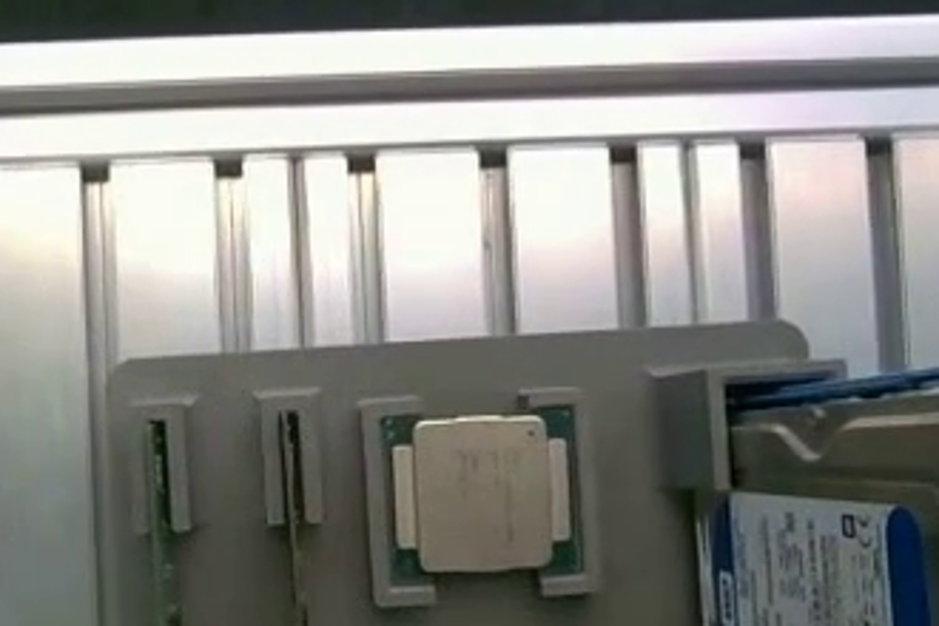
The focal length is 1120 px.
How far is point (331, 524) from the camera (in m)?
0.324
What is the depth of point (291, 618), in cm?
32.3
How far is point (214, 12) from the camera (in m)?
1.191
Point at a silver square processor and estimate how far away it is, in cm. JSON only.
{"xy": [485, 468], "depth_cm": 31.4}
